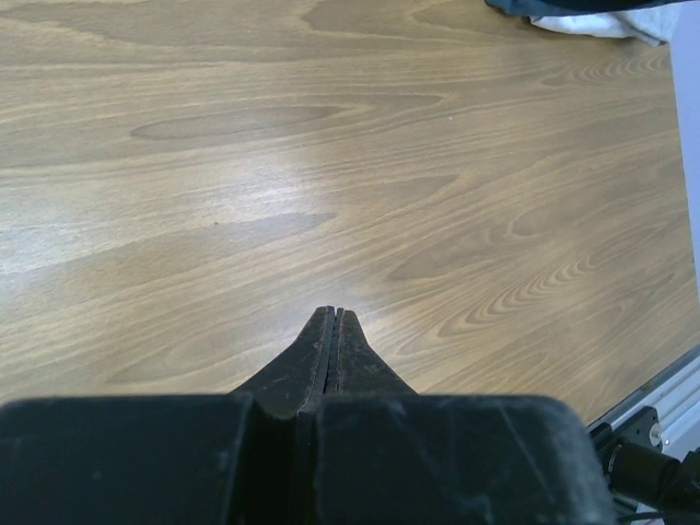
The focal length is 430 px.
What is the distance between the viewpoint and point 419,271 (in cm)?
38.2

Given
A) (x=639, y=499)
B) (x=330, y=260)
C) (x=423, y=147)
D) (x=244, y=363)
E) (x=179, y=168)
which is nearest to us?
(x=179, y=168)

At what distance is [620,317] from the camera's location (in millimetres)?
536

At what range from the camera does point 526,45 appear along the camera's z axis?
444 mm

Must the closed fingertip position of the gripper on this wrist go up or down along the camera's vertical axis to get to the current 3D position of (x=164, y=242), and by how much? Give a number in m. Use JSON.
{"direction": "up", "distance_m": 0.034}

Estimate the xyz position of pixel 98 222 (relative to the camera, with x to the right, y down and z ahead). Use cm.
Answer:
(-15.8, -2.9, 26.3)

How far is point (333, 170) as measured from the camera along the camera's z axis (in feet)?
1.115

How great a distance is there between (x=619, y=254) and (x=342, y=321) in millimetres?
530

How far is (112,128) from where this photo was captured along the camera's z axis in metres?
0.265

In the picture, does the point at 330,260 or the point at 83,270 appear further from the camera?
the point at 330,260

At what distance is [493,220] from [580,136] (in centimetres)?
17.3

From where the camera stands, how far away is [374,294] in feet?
1.183

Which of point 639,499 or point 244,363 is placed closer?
point 244,363

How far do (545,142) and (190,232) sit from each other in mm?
378

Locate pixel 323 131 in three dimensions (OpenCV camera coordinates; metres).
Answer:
(-0.023, -0.107, 0.335)

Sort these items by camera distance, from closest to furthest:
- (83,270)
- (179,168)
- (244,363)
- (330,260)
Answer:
(83,270)
(179,168)
(244,363)
(330,260)

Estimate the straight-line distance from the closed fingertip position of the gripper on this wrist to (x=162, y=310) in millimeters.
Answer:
179

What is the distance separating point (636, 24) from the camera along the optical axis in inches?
18.27

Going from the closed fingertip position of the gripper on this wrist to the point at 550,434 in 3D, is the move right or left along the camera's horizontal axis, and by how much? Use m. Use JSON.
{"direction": "right", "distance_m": 0.021}

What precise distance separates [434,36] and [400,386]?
0.390m

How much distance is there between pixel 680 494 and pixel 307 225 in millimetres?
469

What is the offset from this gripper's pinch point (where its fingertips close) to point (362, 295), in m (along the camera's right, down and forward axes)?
(0.014, 0.006, 0.206)

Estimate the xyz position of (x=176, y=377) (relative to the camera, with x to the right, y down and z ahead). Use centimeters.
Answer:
(-11.9, 7.4, 28.7)

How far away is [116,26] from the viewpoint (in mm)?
265

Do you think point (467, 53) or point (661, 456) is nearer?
point (467, 53)

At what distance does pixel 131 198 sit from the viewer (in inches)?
10.69

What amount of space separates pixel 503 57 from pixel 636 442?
49.6 cm
